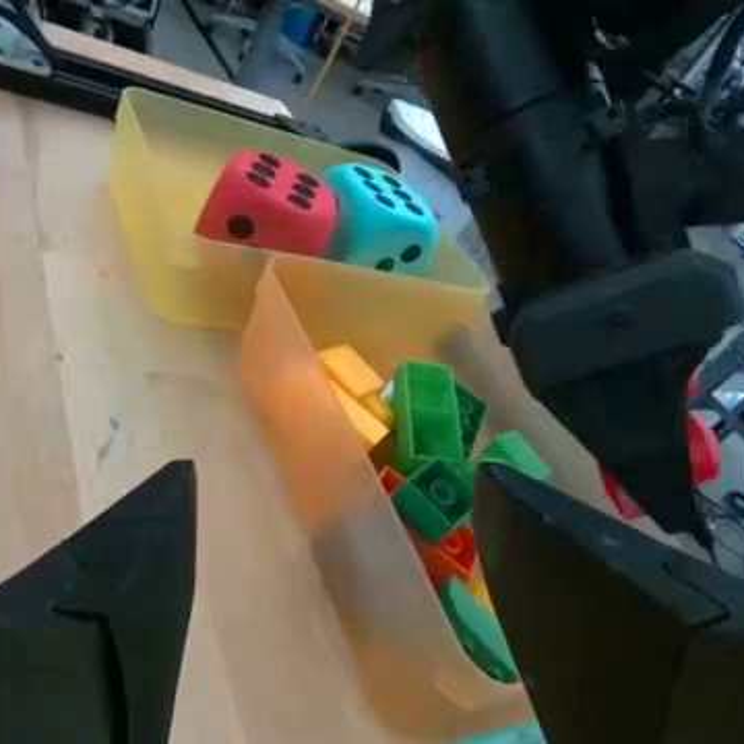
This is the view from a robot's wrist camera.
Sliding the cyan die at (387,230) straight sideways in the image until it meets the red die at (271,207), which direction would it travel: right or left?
left
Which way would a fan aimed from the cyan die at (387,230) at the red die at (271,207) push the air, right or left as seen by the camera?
left
